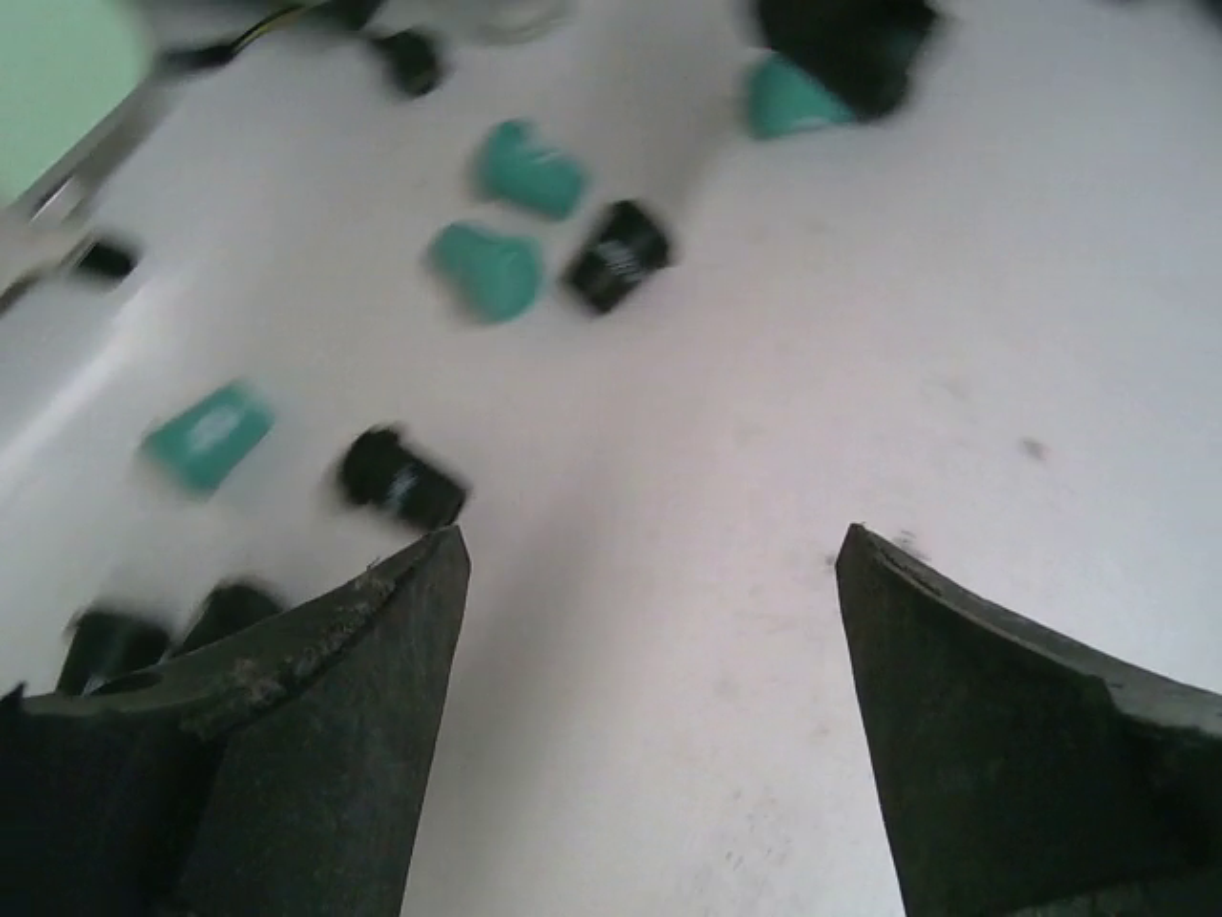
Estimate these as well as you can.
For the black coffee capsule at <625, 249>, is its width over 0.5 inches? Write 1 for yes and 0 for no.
1
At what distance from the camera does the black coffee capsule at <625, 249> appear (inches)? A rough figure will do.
12 inches
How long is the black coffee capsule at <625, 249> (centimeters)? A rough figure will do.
4 centimeters
